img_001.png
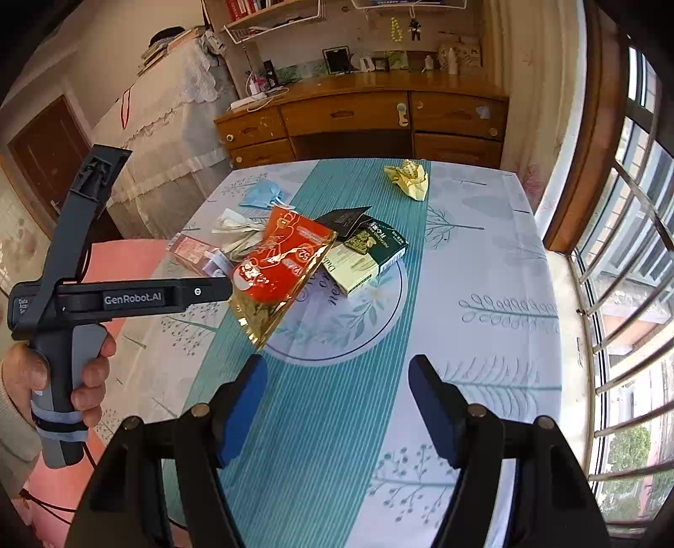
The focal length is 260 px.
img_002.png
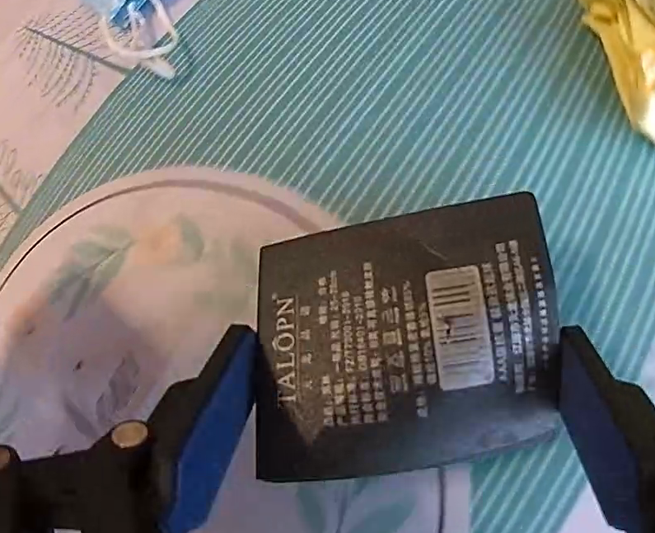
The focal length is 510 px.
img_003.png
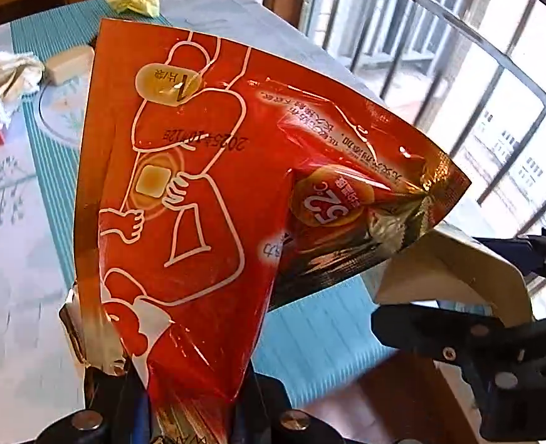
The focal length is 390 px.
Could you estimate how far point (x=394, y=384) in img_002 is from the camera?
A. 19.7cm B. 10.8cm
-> B
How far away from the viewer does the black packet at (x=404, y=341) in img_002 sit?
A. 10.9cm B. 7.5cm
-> A
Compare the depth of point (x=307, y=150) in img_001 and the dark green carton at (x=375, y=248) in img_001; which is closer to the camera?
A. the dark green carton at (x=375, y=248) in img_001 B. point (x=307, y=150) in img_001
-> A
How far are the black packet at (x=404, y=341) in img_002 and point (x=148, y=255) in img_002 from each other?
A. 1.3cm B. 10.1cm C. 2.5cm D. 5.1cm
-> B
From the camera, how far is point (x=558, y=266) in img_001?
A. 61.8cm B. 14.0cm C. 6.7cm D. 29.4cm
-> A
